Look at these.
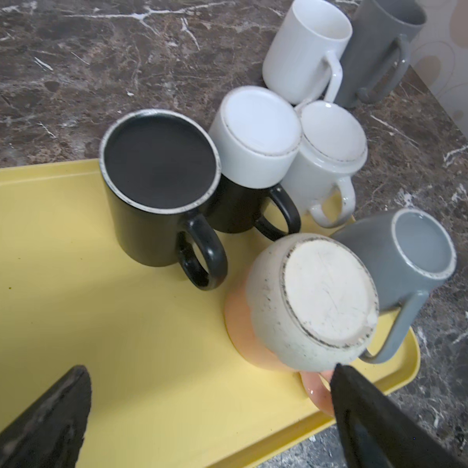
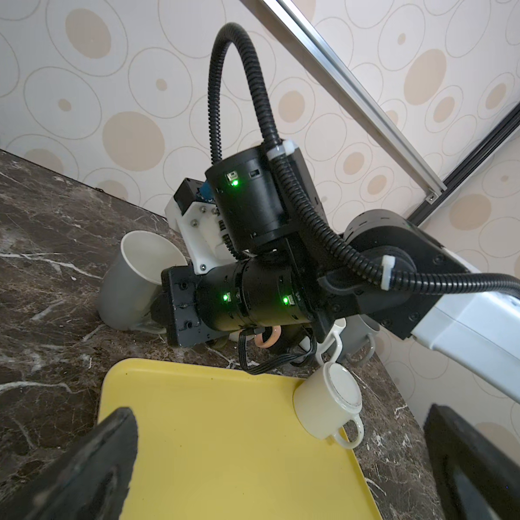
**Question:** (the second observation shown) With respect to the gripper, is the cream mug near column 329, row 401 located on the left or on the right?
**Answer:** Right

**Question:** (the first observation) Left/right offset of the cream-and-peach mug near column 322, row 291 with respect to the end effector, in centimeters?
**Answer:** Right 7.3 cm

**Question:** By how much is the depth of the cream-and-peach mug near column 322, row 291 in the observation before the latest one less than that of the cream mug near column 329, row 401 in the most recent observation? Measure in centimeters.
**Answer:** 26.5 cm

